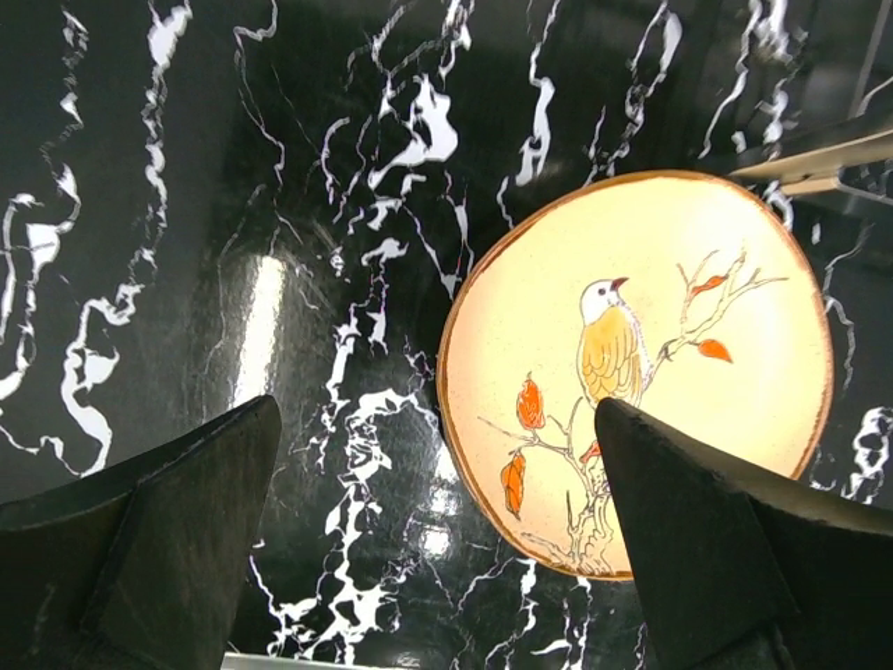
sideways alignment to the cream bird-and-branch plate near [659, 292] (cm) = 10.6 to the right
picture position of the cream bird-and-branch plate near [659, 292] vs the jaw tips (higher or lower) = higher
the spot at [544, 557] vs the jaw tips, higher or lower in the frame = lower
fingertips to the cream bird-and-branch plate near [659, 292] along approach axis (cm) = 11.2
